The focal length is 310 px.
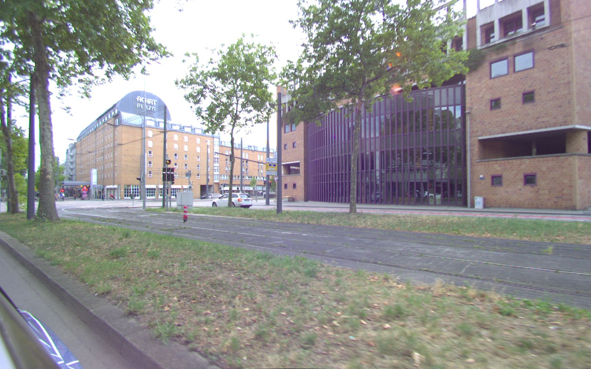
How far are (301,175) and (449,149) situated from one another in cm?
2152

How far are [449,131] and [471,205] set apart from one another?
7.21 m

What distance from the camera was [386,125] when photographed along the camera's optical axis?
33.3 metres

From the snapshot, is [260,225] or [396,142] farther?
[396,142]

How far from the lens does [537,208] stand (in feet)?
80.4

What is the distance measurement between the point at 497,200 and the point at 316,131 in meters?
23.1

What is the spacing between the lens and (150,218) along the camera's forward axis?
19311mm

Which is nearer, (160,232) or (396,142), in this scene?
(160,232)

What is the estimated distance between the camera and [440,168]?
32.2 meters

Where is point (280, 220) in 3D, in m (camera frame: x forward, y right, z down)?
(15.79, -0.51, 1.84)

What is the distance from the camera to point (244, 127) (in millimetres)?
26422

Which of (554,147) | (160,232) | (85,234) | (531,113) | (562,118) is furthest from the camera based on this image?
(554,147)

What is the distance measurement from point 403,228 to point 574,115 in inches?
844

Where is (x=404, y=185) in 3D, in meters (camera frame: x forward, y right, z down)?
(31.94, 11.80, 0.24)

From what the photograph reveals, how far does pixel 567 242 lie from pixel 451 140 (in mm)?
24023

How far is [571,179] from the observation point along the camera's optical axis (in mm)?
22925

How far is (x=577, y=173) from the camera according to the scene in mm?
22658

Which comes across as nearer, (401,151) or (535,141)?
(535,141)

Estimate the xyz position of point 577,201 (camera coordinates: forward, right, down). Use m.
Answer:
(22.64, 21.13, 1.30)

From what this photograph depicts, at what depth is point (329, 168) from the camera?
130ft

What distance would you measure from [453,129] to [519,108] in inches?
213

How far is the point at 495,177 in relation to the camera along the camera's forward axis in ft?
92.3

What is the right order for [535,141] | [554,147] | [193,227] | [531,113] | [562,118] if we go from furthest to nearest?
[554,147] → [535,141] → [531,113] → [562,118] → [193,227]
